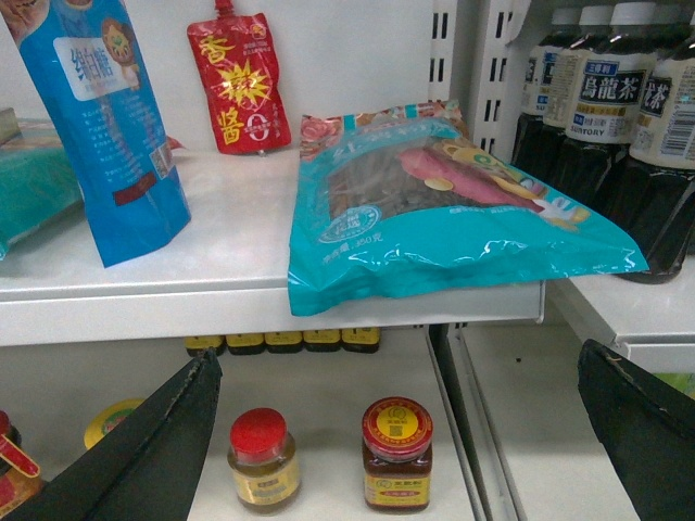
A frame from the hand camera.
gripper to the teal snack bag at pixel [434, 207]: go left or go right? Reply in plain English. For alignment with the teal snack bag at pixel [434, 207], the direction of travel is right.
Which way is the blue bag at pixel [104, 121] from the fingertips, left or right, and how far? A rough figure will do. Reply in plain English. To line the gripper up with the blue bag at pixel [104, 121], it needs to move 0.16 m left.
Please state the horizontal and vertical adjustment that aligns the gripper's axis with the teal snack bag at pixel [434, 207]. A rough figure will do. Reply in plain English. The sideways and vertical offset from the gripper's axis to the teal snack bag at pixel [434, 207] is 0.04 m right and 0.04 m down.
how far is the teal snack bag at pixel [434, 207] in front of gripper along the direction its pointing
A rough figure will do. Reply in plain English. The teal snack bag at pixel [434, 207] lies ahead of the gripper tips, along the gripper axis, by 0.19 m.
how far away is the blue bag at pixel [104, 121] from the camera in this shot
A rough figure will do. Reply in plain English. The distance between the camera and the blue bag at pixel [104, 121] comes out to 0.27 m.
